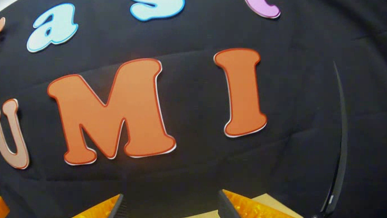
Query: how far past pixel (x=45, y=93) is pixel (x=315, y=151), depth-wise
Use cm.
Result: 21.3 centimeters.
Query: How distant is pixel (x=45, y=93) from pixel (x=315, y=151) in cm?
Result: 104.4 centimeters.
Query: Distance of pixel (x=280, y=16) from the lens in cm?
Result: 58.4 centimeters.
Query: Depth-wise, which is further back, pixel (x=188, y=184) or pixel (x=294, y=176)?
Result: Pixel (x=294, y=176).
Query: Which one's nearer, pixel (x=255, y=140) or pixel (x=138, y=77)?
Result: Pixel (x=138, y=77).
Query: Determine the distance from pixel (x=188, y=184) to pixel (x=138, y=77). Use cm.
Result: 40.0 centimeters.
